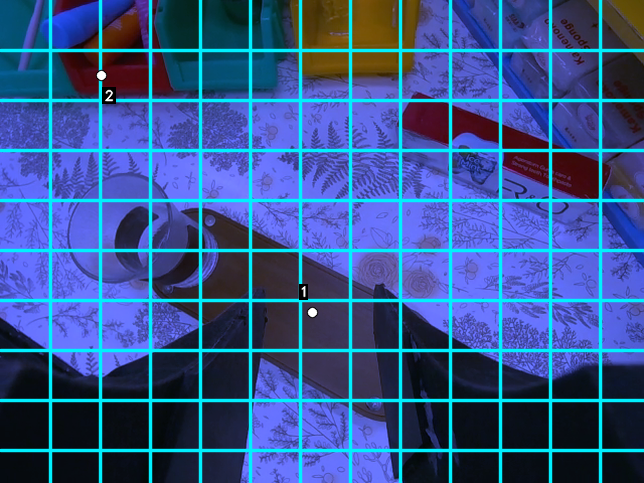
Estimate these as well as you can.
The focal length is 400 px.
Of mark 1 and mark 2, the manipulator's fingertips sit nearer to mark 1.
